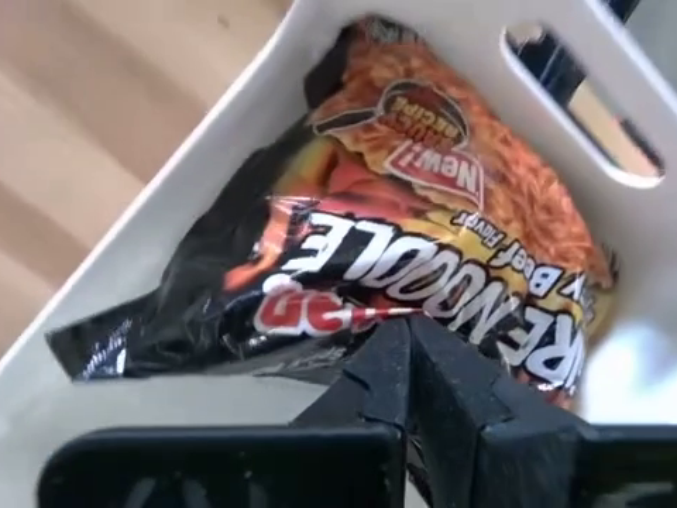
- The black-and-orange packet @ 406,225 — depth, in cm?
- 10.5 cm
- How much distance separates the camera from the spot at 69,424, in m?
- 0.160 m
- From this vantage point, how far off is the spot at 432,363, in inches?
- 3.2 in
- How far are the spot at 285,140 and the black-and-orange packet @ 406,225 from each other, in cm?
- 3.5 cm
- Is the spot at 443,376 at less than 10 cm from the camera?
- yep
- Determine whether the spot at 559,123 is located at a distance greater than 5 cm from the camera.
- yep
